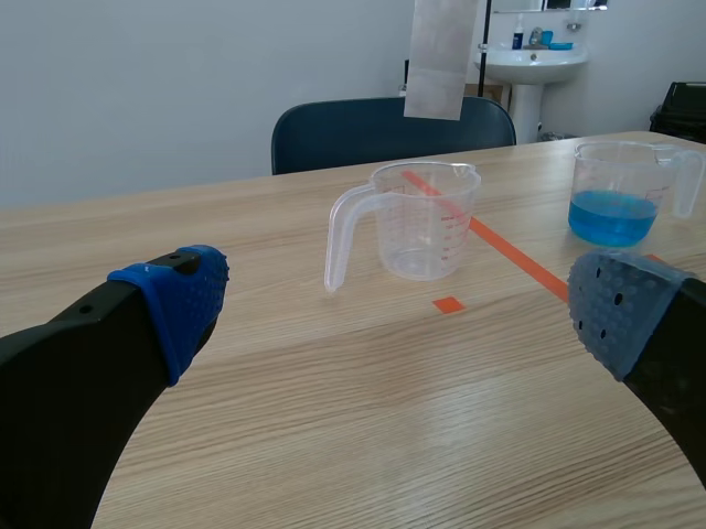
Please report the distance between the lens and the wood-grain table at pixel x=331, y=441. Measure in centimetres. Round it. Number only.
=> 25
Is point x=514, y=194 nearer the camera than point x=64, y=62, or is it the reverse?
=> point x=514, y=194
how far away is point x=189, y=441 from the camera in this shot
Measure in centimetres. Round it. Number only.
=> 25
Tell me the distance between the camera and point x=558, y=395. Measure in centimetres. Round it. Number only.
=> 27
If I drew a straight line from the wood-grain table at pixel x=331, y=441 to point x=64, y=62, how long would it be in centimetres? Round it. Number only.
=> 111
